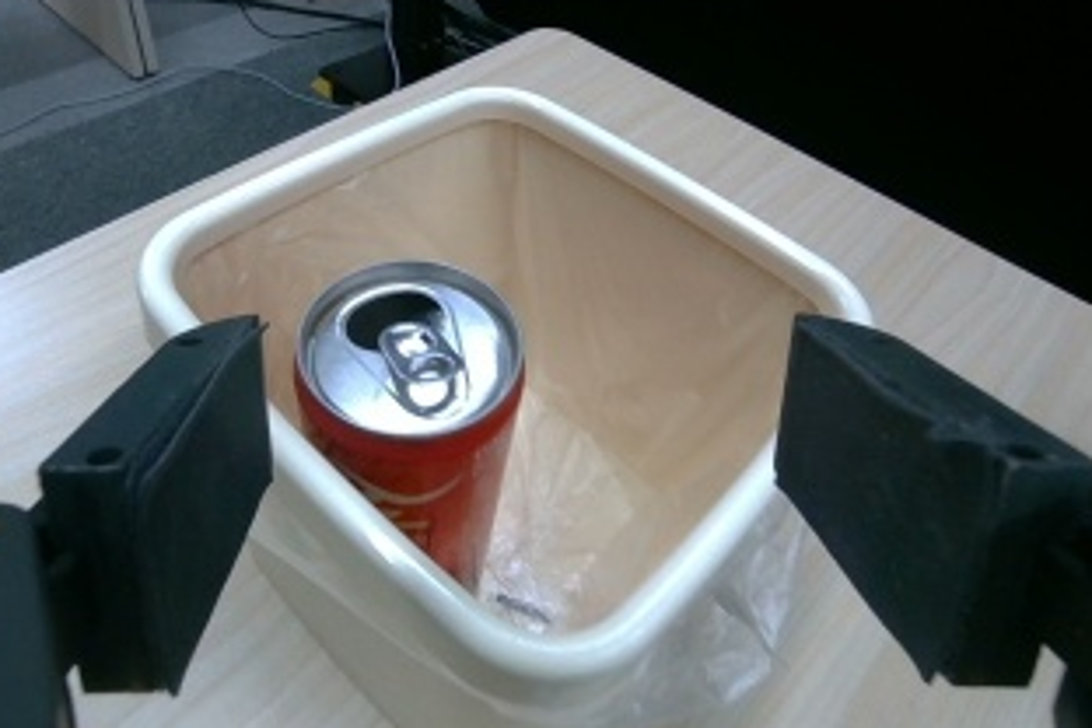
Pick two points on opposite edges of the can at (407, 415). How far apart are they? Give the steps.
True span ≈ 5.1 cm
Opposite edges: (294, 390), (509, 439)
Apparent span = √((509 − 294)² + (439 − 390)²) = 221 px
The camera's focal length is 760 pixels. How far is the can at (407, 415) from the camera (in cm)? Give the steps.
Distance = focal length × true span / apparent span = 760 × 5.1 / 221 = 17.5 cm
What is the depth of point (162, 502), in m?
0.068
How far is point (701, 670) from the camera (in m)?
0.199
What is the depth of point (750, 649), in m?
0.207
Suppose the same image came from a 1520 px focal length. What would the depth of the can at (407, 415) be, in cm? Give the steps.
Distance = focal length × true span / apparent span = 1520 × 5.1 / 221 = 35.1 cm
